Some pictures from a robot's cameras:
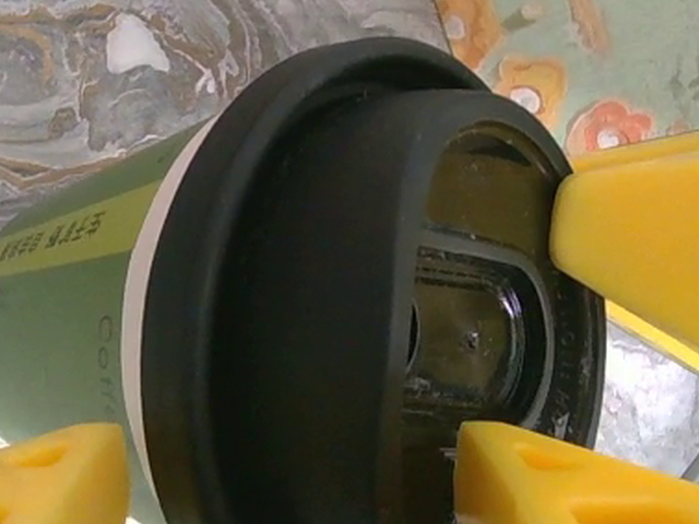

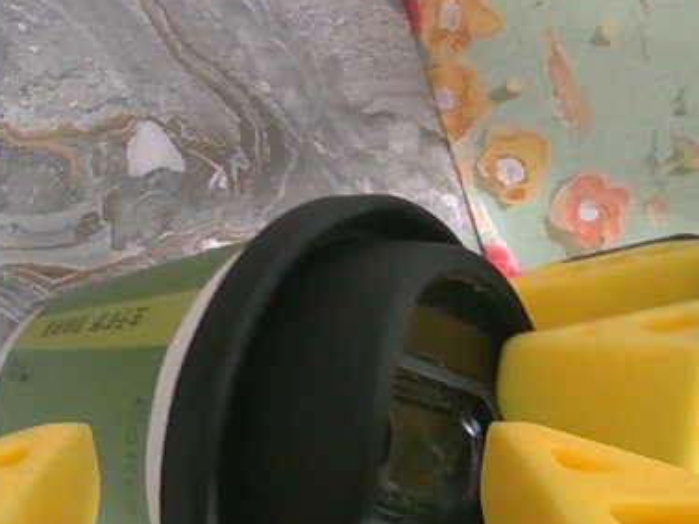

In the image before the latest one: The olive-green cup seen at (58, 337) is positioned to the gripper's left.
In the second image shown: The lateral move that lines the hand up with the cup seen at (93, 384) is 0.04 m to the left.
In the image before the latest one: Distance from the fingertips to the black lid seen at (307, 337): 0.02 m.
